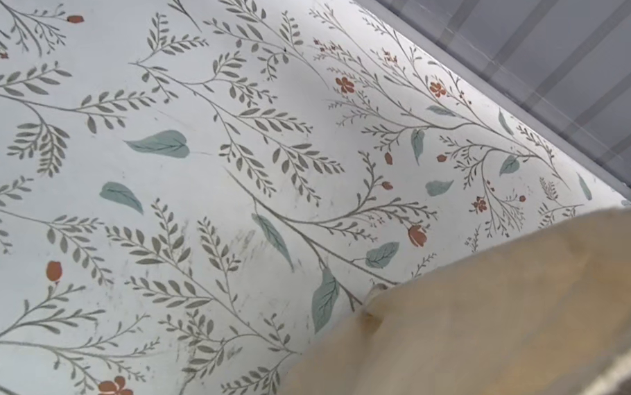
For this image, determine the depth of the spot at (193, 228). Answer in cm. Answer: 30.0 cm
Please tell me the depth of the spot at (159, 246) as seen from the camera. Answer in cm. Answer: 29.0 cm
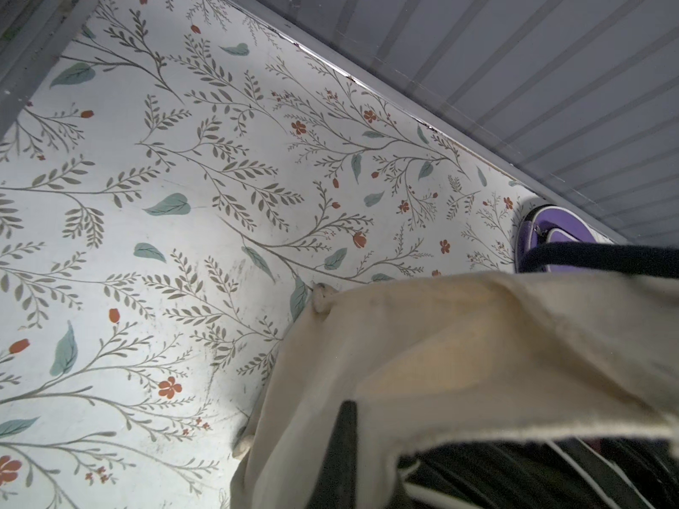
For this image, determine the depth of the spot at (155, 64). Answer in cm. Answer: 26.6 cm
Please tell me the depth of the spot at (197, 407) as seen from the camera. Answer in cm. Answer: 22.8 cm
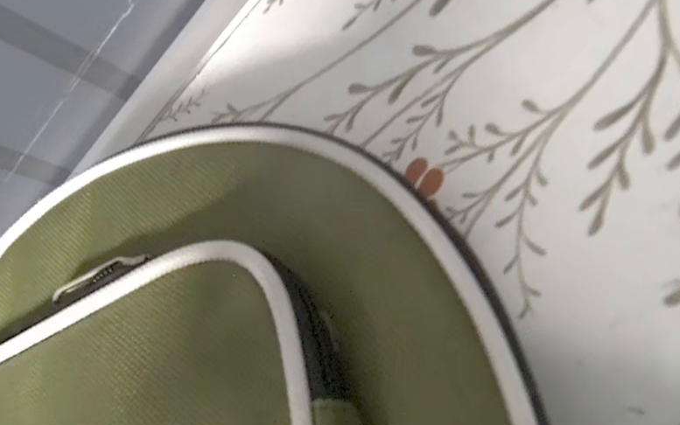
For this image, determine the depth of the spot at (265, 415). Answer in cm. Answer: 10.7 cm
Please tell me the depth of the spot at (579, 109) as seen from the camera. Answer in cm. Answer: 12.7 cm
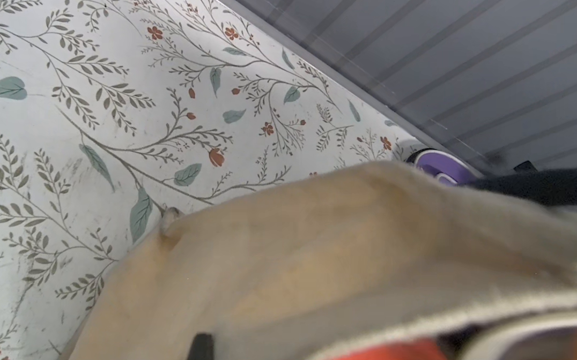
For this image, determine the depth of the spot at (302, 31). Answer in cm. Answer: 46.9 cm
Please tell me the depth of the spot at (96, 197) as seen from the camera. Answer in cm. Answer: 24.3 cm
